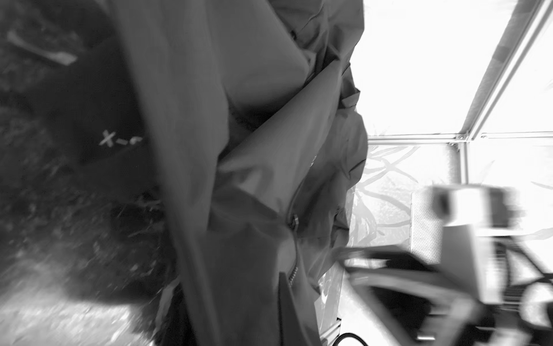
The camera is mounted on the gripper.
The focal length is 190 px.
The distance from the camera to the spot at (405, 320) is 15.6 cm.
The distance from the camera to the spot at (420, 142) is 83.4 cm.
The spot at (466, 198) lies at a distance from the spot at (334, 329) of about 71.5 cm.
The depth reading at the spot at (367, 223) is 82.8 cm.
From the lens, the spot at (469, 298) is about 14.1 cm away.
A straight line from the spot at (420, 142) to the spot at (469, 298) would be 87.1 cm long.
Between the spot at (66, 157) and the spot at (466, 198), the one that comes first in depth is the spot at (66, 157).
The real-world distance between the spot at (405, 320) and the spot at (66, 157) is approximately 25.3 cm.
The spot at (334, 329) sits 67.4 cm from the camera.
